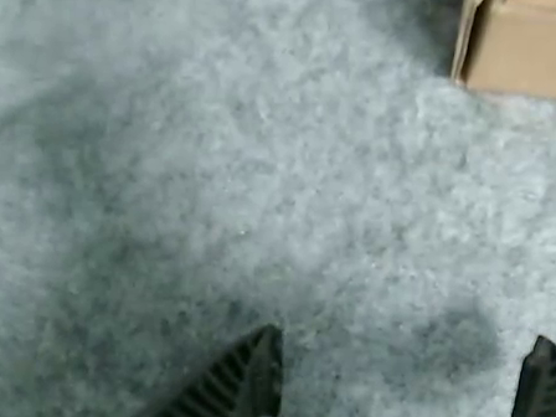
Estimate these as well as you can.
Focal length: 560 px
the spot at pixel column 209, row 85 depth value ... 18.7 cm
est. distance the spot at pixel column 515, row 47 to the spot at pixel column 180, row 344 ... 12.7 cm
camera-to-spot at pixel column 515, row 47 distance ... 14.9 cm
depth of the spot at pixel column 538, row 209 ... 16.0 cm
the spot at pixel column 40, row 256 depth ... 18.3 cm
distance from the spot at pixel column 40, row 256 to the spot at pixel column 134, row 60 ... 7.0 cm
